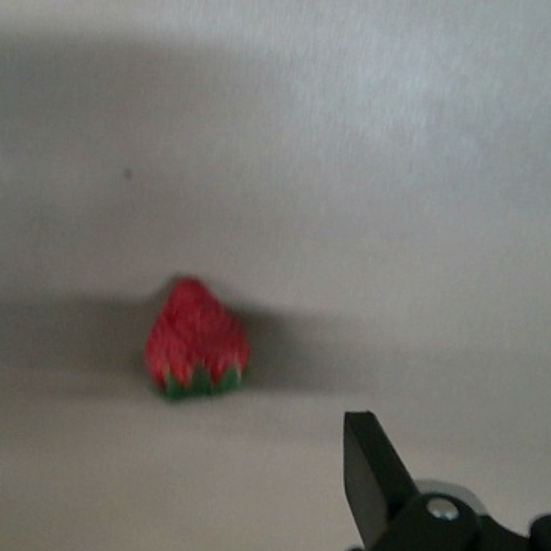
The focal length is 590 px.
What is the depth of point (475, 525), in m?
0.10
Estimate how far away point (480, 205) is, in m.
0.19
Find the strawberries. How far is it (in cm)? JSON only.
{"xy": [197, 341], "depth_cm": 18.1}
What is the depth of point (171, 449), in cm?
20.5
